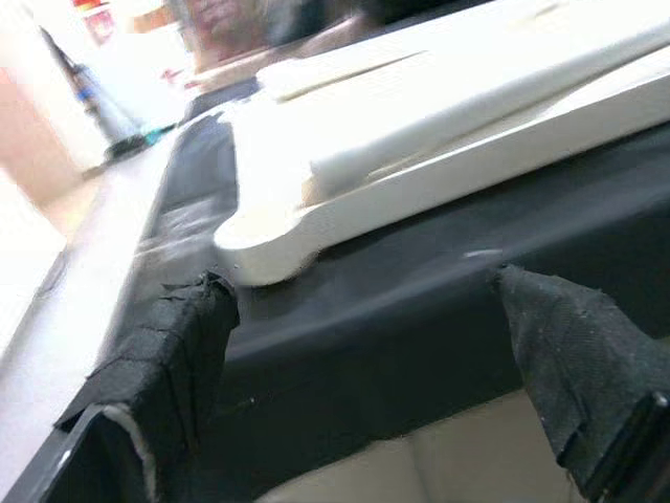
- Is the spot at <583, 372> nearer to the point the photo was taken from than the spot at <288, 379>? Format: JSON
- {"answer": true}
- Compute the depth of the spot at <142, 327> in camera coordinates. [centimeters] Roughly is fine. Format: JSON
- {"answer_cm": 8}
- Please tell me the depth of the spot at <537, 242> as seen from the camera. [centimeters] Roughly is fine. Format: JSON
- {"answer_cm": 24}
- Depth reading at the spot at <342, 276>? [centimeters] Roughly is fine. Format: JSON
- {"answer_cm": 27}
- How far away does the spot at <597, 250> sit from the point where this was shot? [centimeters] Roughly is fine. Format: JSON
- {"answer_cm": 24}
